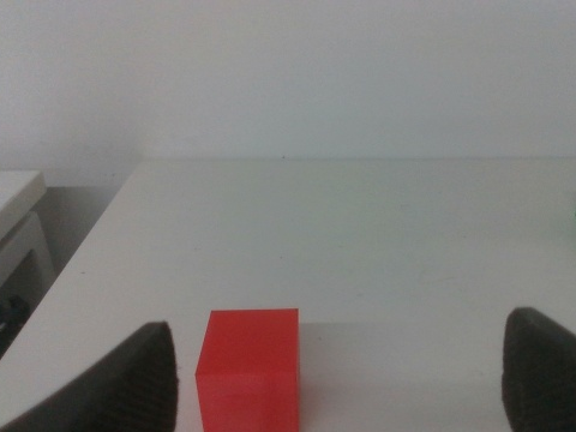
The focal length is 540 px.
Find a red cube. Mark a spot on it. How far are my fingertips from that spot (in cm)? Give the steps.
Where the fingertips would meet: pixel (350, 349), depth ~ 11.9 cm
Red cube: pixel (246, 376), depth ~ 26.5 cm
Forward = object depth - fingertip depth = 26.5 - 11.9 = 14.6 cm
Right of the fingertips ~ -4.6 cm
Down from the fingertips ~ 4.8 cm
Straight-line distance = sqrt(forward**2 + right**2 + down**2) = sqrt(14.6**2 + (-4.6)**2 + 4.8**2) = 16.0 cm
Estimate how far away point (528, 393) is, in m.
0.106
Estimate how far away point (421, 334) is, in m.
0.377
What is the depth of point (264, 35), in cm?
58.4
